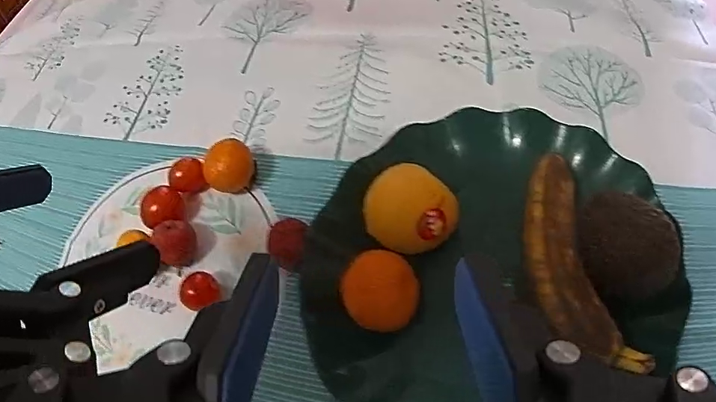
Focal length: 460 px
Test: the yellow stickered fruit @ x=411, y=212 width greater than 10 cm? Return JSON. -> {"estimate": false}
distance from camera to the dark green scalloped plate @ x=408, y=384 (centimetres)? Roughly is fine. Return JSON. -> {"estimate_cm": 23}
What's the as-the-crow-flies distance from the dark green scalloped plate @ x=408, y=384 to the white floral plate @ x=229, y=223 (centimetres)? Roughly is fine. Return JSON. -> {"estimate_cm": 17}
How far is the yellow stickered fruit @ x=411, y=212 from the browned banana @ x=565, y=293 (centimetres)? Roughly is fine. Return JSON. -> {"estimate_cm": 10}
